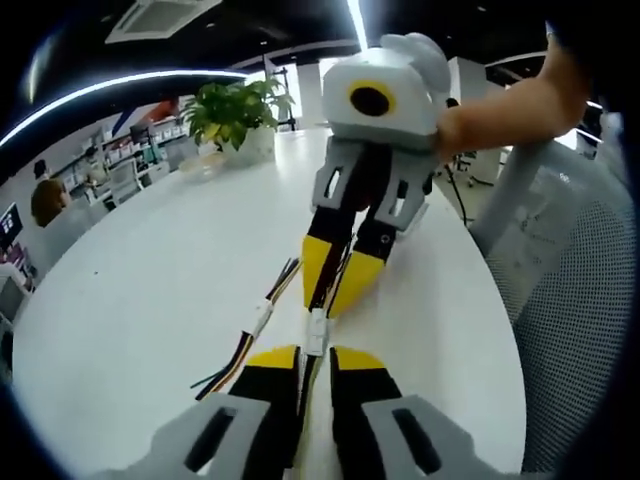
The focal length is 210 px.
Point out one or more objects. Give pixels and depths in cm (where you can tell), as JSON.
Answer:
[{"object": "mesh chair", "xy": [580, 330]}, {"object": "white connector", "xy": [262, 318], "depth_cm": 15.7}, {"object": "potted plant", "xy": [235, 110], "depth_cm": 50.7}]

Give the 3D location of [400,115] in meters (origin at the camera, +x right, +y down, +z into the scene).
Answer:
(0.049, -0.079, 0.099)

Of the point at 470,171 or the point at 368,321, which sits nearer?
the point at 368,321

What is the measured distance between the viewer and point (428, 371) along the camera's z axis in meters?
0.110

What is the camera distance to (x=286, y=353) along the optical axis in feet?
0.326

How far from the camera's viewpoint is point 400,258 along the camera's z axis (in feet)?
0.678

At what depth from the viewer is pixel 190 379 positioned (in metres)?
0.115

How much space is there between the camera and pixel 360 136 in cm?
13.5

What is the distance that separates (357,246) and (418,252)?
4.58 inches

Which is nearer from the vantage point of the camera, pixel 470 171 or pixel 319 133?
pixel 319 133

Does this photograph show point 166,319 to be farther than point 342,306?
Yes

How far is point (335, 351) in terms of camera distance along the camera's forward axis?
4.00 inches

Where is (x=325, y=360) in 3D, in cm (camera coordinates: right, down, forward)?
(0.6, 7.4, 12.8)

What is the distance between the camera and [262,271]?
21.0 cm

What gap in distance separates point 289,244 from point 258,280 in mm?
63

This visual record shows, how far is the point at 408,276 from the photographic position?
0.606 ft

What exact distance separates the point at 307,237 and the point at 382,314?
0.275ft

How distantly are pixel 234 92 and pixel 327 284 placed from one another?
0.662 metres
